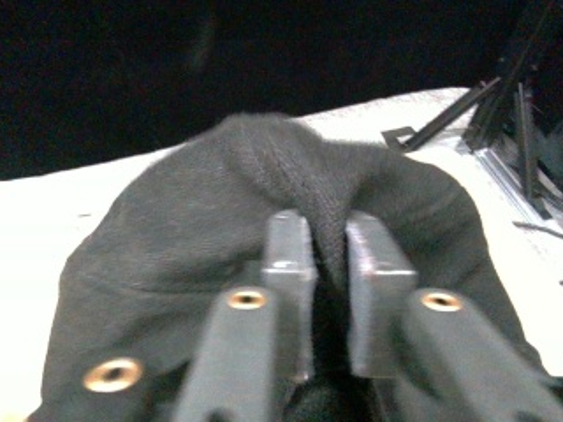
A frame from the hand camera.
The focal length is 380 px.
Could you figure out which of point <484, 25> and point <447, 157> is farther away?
point <484, 25>

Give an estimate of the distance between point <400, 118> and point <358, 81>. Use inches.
7.5 in

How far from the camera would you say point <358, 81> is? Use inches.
46.7 in

